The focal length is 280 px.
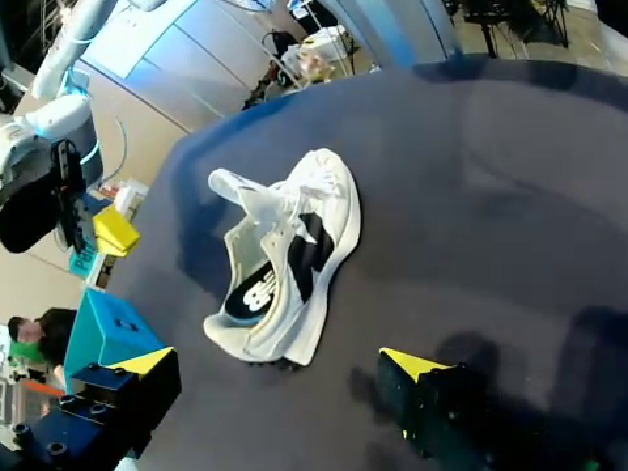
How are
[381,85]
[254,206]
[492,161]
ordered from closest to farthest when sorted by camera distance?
[254,206]
[492,161]
[381,85]

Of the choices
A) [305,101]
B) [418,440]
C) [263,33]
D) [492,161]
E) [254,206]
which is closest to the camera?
[418,440]

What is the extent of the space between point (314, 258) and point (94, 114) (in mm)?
2209

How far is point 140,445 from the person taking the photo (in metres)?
0.05

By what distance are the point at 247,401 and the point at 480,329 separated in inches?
11.75

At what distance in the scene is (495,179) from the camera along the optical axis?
269mm

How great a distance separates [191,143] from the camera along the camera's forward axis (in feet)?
2.85

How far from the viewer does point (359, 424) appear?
23.6cm

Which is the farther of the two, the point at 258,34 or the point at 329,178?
the point at 258,34

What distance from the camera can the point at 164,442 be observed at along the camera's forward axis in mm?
353

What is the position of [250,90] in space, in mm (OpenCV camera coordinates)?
(-605, -1491, 2506)

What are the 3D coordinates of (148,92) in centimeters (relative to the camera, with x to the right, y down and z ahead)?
(-131.4, -121.7, 175.9)

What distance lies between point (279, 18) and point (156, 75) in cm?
141.2

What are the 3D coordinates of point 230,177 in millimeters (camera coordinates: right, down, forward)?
(-76, -55, 246)

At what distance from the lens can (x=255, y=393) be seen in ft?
1.04

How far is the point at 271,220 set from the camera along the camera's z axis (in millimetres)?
260

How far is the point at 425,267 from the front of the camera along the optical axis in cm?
27.9

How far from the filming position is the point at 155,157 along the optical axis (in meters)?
1.93

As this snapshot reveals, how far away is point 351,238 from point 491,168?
0.20 m

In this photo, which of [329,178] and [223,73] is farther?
[223,73]

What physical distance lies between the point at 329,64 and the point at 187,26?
1343mm

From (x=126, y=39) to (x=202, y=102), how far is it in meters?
0.99

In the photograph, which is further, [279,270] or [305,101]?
[305,101]
